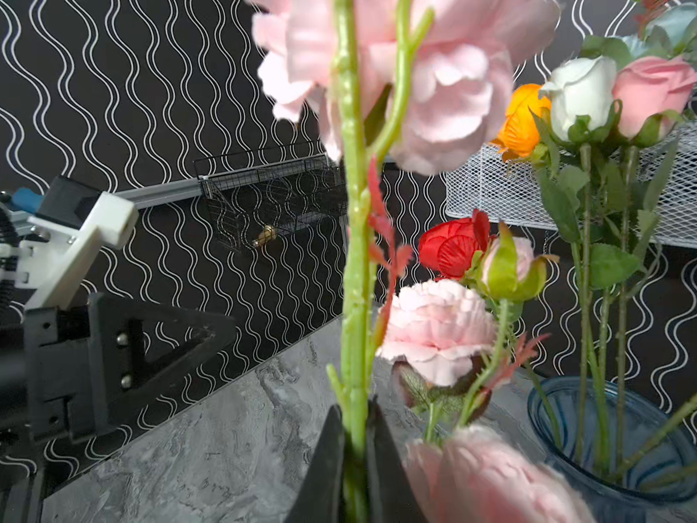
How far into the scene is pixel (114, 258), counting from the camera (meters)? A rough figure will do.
Approximately 0.52 m.
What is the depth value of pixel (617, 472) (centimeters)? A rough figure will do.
I'd say 22 cm.
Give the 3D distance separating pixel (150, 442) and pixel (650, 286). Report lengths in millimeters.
Approximately 846 mm.
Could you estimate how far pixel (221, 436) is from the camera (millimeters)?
It's roughly 534 mm from the lens.
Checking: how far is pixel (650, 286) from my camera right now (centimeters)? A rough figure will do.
The depth is 41 cm.
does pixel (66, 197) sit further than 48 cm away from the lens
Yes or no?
No
